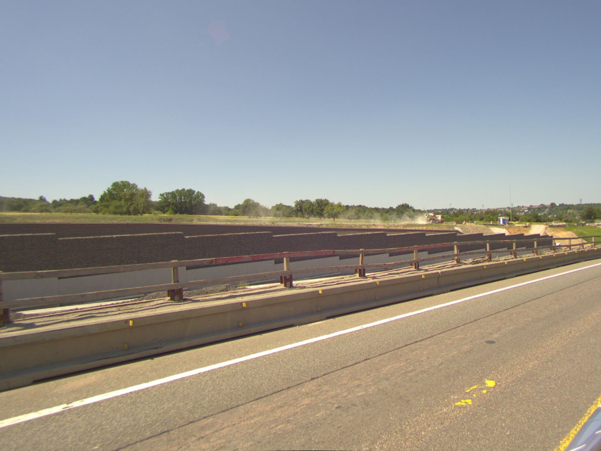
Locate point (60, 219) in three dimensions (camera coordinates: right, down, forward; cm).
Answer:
(-4875, -127, 7734)

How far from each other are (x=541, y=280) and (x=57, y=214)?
88587 mm

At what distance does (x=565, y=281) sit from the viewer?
960 cm

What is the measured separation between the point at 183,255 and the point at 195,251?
1.23 meters

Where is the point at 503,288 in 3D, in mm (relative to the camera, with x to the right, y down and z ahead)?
(4827, 1444, 8737)

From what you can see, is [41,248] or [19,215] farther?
[19,215]

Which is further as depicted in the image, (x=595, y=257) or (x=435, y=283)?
(x=595, y=257)

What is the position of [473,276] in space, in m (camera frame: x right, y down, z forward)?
(4.55, 1.30, 9.67)

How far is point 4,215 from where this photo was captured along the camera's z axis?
64.8 meters

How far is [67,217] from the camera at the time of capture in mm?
78370

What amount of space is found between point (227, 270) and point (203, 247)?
130 inches

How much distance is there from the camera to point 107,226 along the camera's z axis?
75.3 meters

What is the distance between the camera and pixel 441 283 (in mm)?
8687

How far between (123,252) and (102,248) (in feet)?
5.20

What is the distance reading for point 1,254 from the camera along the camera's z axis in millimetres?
27503

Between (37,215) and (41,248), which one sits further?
(37,215)

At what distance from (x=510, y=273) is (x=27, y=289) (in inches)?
1246

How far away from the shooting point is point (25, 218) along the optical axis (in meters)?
74.2

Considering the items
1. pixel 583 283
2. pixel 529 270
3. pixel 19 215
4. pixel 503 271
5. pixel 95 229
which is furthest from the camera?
pixel 95 229

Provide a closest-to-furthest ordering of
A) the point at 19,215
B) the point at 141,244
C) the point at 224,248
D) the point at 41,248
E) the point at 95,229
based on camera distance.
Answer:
the point at 41,248 < the point at 141,244 < the point at 224,248 < the point at 19,215 < the point at 95,229

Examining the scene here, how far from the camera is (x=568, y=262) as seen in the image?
47.9 feet

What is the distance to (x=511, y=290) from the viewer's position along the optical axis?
8534 millimetres

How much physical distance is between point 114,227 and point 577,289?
80.3 meters
